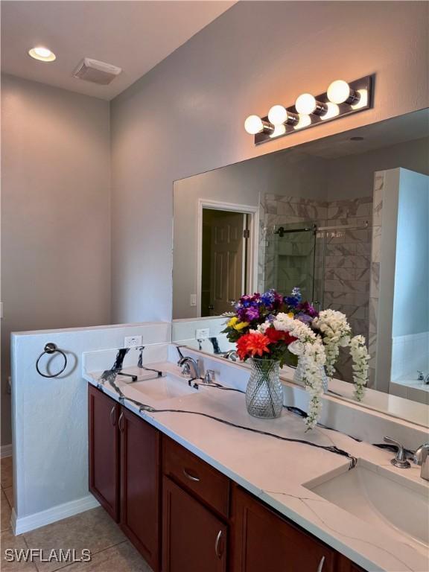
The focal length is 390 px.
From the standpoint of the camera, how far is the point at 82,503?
2416 mm

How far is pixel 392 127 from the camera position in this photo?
1.37 m

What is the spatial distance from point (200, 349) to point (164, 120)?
5.10ft

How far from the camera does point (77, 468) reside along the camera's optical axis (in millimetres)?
2396

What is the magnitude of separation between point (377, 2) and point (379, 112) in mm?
385

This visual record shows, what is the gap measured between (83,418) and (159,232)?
1305 millimetres

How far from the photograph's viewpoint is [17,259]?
2992mm

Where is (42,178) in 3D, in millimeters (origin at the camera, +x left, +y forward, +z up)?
(1357, 3068, 847)

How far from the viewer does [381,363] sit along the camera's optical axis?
1.45m

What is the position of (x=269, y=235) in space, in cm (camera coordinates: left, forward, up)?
(-27, 190, 24)

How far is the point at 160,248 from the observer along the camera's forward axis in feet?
8.92

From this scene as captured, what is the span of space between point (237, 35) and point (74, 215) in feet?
6.20

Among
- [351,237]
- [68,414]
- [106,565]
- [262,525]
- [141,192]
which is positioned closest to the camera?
[262,525]

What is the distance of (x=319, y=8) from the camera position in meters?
1.61

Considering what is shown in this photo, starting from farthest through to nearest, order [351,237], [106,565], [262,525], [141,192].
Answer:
[141,192]
[106,565]
[351,237]
[262,525]

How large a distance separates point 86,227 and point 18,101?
104 centimetres

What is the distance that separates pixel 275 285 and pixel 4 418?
246 cm

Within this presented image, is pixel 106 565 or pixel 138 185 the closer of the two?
pixel 106 565

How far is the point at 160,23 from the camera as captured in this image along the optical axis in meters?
2.21

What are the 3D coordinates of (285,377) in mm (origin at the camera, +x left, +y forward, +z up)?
(-328, 1799, -421)

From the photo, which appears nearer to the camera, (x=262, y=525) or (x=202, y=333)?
(x=262, y=525)

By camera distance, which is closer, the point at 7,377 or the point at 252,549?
the point at 252,549

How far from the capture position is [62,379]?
2.31m
